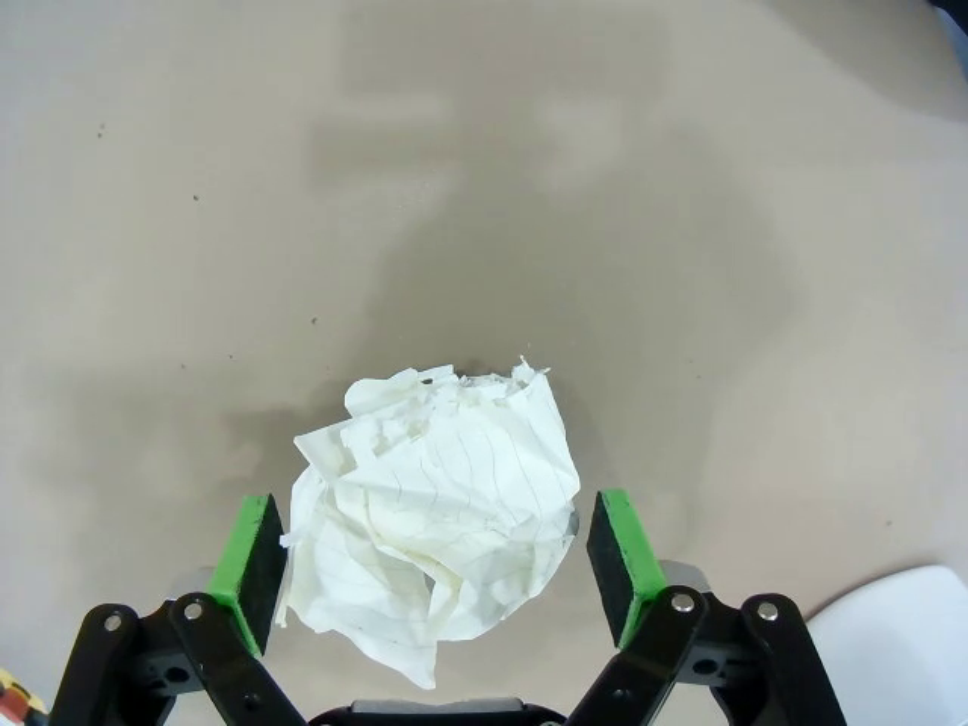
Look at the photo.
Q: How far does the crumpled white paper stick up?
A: 54 millimetres
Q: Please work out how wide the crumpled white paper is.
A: 67 millimetres
